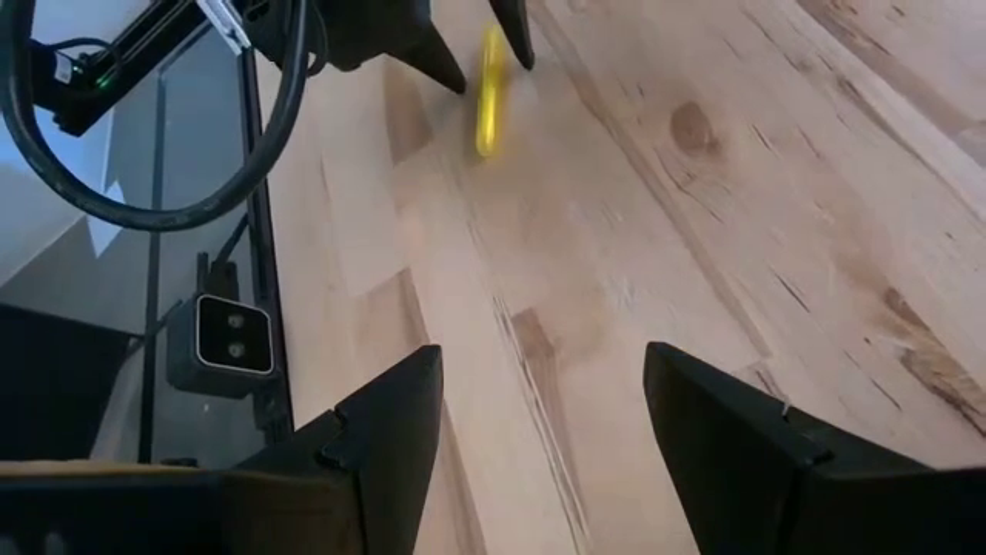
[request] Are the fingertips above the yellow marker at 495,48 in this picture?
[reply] no
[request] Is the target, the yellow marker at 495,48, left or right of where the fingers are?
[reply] left
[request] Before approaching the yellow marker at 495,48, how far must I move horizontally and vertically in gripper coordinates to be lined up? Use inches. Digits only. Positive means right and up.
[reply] (-0.6, 3.1)
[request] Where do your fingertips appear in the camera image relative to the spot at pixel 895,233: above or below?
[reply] below
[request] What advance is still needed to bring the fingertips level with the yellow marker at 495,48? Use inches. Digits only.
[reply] 8.7
